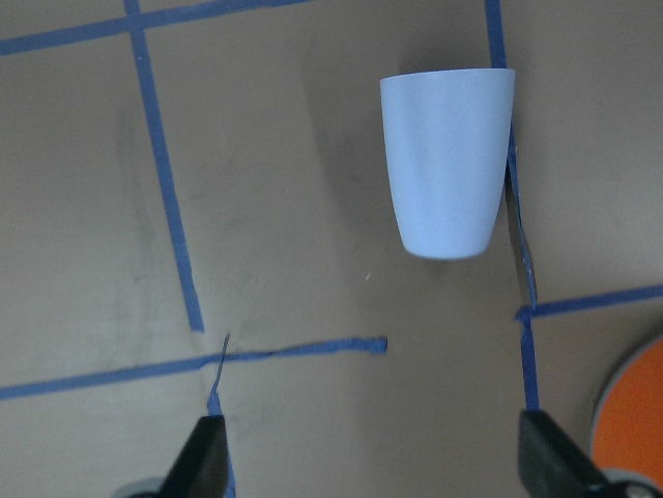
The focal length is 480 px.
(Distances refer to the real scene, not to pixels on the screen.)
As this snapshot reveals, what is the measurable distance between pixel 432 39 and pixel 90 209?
264 mm

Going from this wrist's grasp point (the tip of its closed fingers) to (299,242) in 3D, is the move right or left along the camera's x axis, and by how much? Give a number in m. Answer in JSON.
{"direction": "left", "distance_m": 0.036}

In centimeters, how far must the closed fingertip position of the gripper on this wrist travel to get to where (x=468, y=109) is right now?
17.9

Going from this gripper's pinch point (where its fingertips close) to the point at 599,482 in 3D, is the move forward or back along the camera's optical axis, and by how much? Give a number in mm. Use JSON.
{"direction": "back", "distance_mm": 51}

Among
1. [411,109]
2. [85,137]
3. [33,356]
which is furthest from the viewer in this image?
[33,356]

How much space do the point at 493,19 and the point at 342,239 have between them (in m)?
0.180

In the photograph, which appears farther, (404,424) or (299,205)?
(404,424)

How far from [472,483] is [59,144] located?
1.302 feet

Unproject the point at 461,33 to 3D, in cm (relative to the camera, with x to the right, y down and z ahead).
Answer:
(8.6, -14.5, 32.4)

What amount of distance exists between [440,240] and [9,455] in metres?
0.367

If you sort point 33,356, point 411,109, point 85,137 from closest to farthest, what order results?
point 411,109 < point 85,137 < point 33,356

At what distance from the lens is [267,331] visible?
14.05 inches

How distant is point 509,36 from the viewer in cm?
32.5

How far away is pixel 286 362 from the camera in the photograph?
36.1cm

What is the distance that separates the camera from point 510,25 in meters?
0.323

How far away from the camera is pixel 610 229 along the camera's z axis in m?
0.346

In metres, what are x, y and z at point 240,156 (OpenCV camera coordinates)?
(-0.065, -0.065, 0.336)

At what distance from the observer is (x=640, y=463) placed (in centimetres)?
35.0

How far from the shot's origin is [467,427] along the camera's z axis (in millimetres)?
370

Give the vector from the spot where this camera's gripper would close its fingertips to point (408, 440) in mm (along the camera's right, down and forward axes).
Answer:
(46, 90, 211)

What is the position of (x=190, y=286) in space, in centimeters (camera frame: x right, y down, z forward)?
(-10.5, 2.8, 35.1)

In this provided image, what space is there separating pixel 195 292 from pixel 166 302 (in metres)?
0.023

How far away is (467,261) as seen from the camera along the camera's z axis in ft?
1.148

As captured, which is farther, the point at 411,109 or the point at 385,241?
the point at 385,241

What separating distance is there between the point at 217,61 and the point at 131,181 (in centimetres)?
10.2

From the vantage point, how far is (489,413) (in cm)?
36.8
